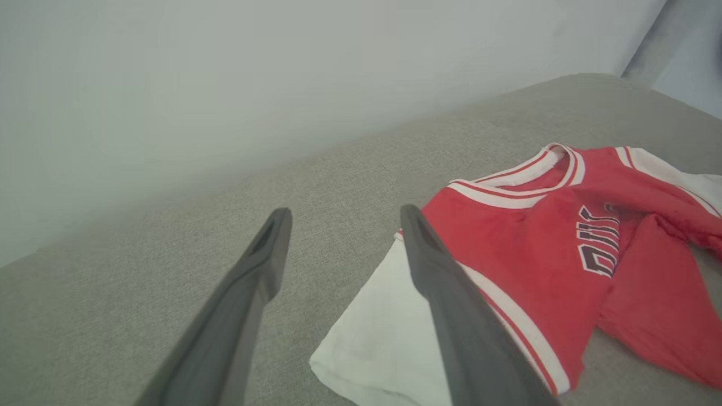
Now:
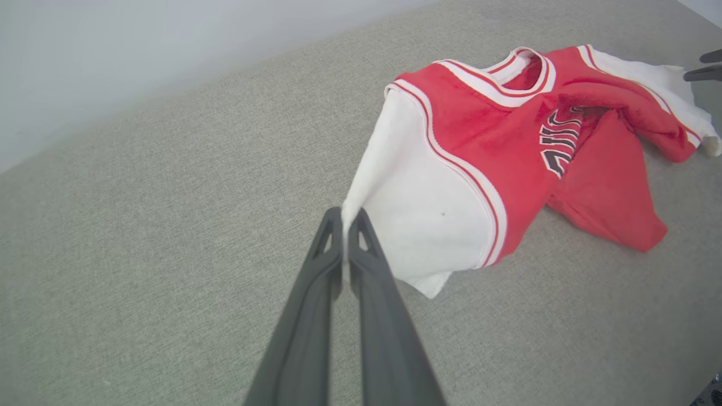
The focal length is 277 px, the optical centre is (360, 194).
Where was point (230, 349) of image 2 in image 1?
out of view
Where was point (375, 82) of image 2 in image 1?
[392, 188]
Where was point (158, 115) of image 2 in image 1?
[175, 215]
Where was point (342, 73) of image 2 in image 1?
[358, 178]
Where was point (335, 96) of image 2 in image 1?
[351, 202]
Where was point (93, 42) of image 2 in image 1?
[131, 143]
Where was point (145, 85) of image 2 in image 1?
[172, 181]
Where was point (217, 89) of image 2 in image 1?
[236, 191]
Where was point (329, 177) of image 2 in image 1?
[341, 294]
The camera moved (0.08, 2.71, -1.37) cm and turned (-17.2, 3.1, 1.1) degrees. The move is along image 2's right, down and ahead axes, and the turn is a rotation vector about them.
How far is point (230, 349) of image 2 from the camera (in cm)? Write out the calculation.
Same point in image 1: out of view, so can't triangulate
Depth ≈ 19.4 cm
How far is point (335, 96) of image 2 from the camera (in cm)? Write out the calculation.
Same point in image 1: (351, 202)
Lens distortion: small
Without the rotation = (351, 202) rotated by (17.2, -3.1, -1.1) degrees = (335, 117)
Disparity in y = 117 − 96 = 21 px
Pixels from centre = 117 − 194 = -77 px
Depth = (focal length × move down − pixels from centre × move ahead) ÷ disparity = (277 × 2.71 − (-77) × (-1.37)) ÷ 21 = (750.67 − 105.49) ÷ 21 = 645.18 ÷ 21 = 30.7 cm
